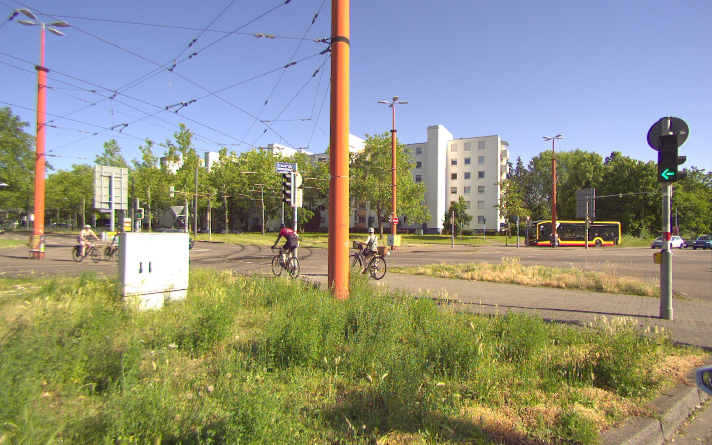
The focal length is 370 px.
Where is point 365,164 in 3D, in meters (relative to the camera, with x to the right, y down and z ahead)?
(0.95, -8.75, 55.00)

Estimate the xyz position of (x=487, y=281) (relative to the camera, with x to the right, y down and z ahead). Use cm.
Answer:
(376, 158, 1065)

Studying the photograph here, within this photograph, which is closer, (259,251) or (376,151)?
(259,251)

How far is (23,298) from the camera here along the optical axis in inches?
290

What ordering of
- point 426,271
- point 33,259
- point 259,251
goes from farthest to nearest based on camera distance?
point 259,251, point 33,259, point 426,271

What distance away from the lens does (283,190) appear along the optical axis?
12604 mm

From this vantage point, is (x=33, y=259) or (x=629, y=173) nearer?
(x=33, y=259)

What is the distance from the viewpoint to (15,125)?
56.7 metres

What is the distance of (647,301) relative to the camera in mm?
7854

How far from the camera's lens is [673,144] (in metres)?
6.59

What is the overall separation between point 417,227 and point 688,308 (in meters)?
60.2

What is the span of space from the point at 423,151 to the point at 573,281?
68.2 meters

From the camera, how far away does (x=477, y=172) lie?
74314mm

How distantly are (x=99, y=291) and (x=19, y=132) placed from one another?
7078 centimetres

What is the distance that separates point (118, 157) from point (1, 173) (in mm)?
15964

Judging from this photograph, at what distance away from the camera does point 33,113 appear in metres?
19.8

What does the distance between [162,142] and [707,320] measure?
4946 centimetres

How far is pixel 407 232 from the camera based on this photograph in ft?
216

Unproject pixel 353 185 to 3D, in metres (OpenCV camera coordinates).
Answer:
(-0.78, -5.71, 54.30)

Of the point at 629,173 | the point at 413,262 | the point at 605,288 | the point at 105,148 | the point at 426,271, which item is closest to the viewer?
the point at 605,288

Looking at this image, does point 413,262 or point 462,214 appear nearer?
point 413,262

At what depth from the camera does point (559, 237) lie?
45.9 metres

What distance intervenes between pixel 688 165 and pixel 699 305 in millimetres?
84965
